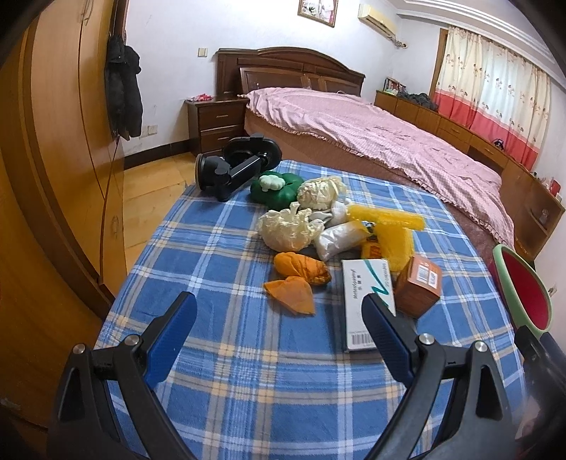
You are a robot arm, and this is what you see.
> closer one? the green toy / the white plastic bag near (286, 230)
the white plastic bag
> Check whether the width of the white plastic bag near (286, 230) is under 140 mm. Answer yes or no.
yes
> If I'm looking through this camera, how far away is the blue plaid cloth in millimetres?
149 mm
